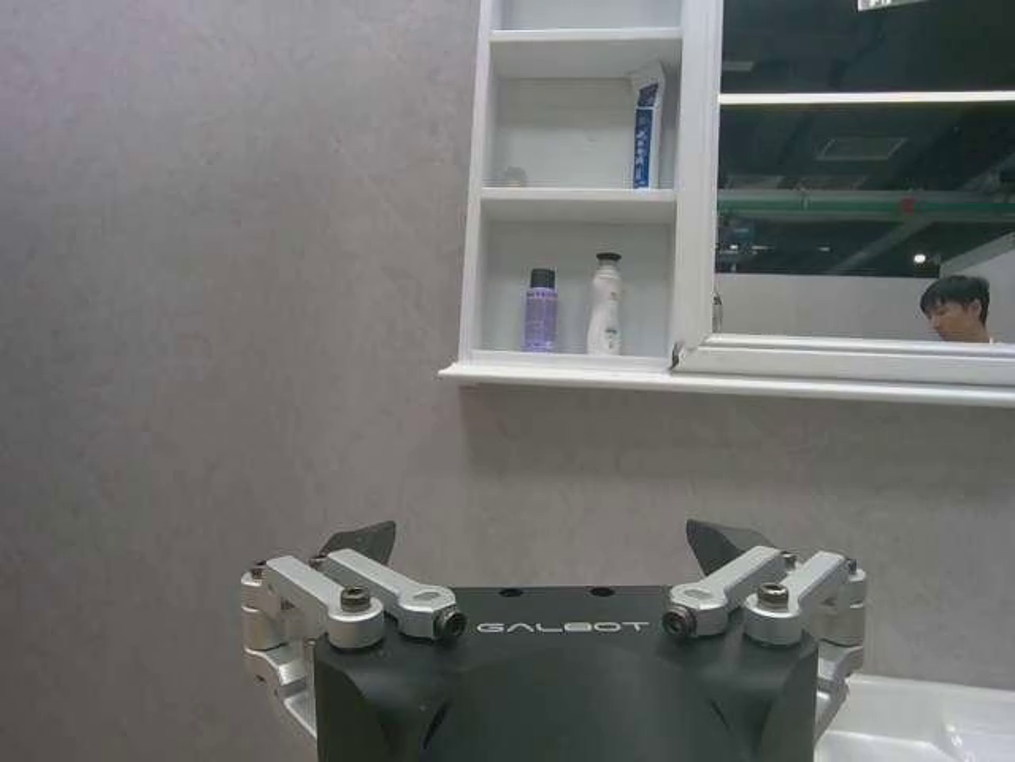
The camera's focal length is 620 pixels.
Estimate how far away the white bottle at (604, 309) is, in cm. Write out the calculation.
Actual size ≈ 14.0 cm
Opposite edges: (604, 253), (604, 354)
Size in the image = 354 - 253 = 101 px
Depth = focal length × actual size / size in the image = 620 × 14.0 / 101 = 85.9 cm
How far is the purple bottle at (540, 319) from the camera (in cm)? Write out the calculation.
Actual size ≈ 11.5 cm
Opposite edges: (539, 352), (543, 269)
Size in the image = √((543 - 539)² + (352 - 269)²) = 83 px
Depth = focal length × actual size / size in the image = 620 × 11.5 / 83 = 85.9 cm
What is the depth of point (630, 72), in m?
0.87
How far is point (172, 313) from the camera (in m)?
0.99
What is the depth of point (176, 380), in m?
0.98
